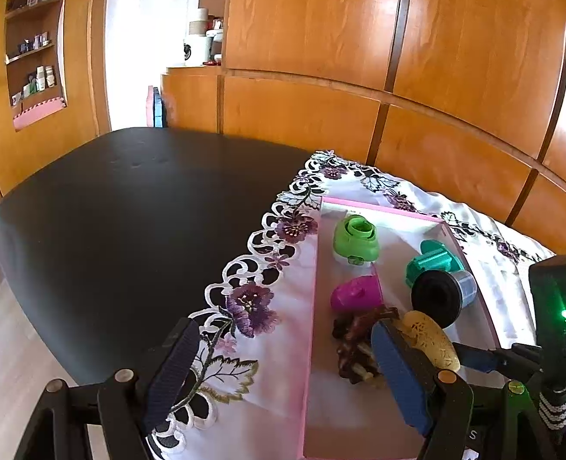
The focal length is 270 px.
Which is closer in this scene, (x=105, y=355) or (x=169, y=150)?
(x=105, y=355)

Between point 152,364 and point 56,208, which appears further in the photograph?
point 56,208

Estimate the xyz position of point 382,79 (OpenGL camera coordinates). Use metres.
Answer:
(0.197, 0.304, -0.446)

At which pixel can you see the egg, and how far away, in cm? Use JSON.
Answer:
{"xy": [430, 338], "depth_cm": 18.4}

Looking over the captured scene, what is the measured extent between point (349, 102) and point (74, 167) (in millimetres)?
635

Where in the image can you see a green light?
(564, 314)

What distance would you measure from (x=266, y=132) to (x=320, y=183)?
0.259 m

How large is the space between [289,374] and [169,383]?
5.34 inches

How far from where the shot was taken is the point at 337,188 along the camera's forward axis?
0.426 metres

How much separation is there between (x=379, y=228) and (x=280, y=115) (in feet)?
1.220

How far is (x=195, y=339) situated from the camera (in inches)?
4.03

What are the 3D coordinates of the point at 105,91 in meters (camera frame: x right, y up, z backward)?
(-1.174, 0.947, -1.298)

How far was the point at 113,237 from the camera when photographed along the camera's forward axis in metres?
0.299

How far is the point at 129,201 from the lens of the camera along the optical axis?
0.366 metres

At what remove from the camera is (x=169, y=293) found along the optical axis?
240mm

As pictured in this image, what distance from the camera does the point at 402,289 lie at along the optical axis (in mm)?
262

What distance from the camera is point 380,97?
471mm

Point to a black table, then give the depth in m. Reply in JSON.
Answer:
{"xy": [114, 223], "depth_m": 0.321}

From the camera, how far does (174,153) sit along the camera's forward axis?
1.697 feet
